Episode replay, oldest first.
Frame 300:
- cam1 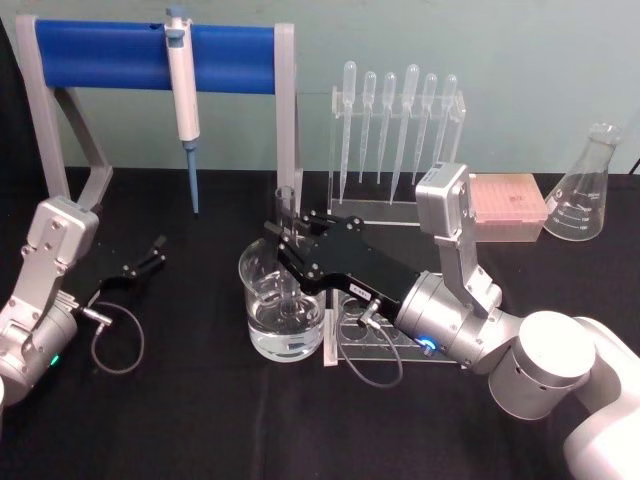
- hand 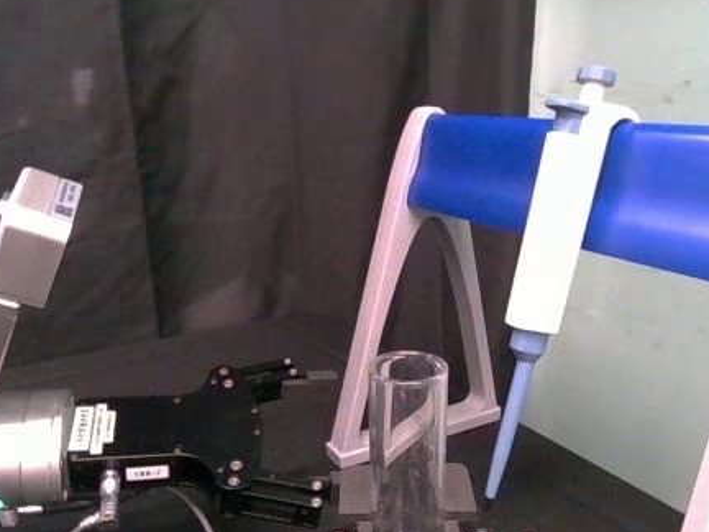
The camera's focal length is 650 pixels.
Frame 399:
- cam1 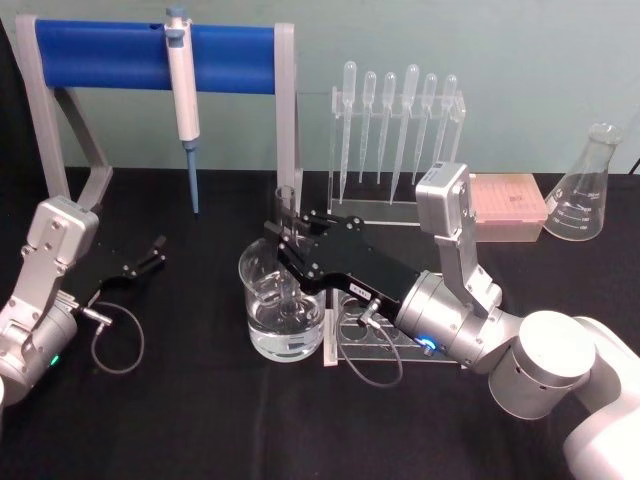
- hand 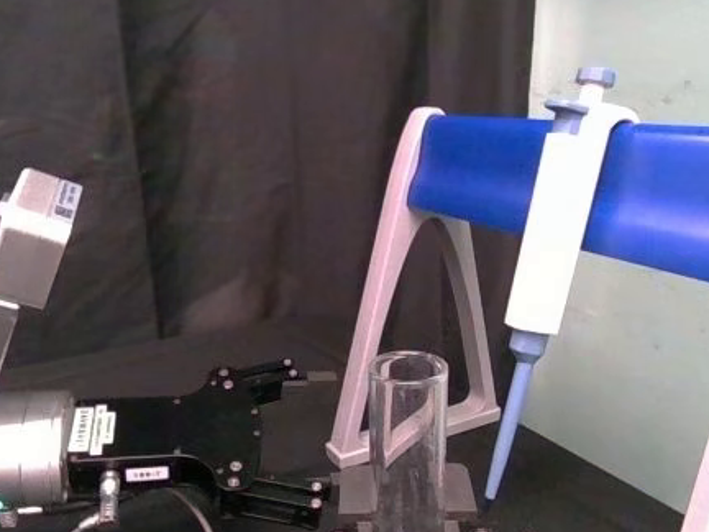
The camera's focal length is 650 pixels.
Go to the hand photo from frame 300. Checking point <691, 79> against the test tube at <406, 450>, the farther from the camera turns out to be point <691, 79>.
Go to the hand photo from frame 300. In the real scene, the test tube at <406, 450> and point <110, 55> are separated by 63.8 cm, point to point.
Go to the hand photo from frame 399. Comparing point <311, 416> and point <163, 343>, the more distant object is point <163, 343>.
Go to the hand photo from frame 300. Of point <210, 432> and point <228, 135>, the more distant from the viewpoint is point <228, 135>.
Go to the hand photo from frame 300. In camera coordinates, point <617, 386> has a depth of 84.7 cm.
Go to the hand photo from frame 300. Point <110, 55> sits 66.0 cm from the camera.
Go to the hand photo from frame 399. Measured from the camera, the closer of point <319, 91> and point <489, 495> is point <489, 495>.
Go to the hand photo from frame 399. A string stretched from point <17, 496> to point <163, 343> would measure 46.2 cm.
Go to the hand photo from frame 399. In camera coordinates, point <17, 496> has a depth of 30.8 cm.
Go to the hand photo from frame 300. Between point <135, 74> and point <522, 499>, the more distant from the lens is point <135, 74>.
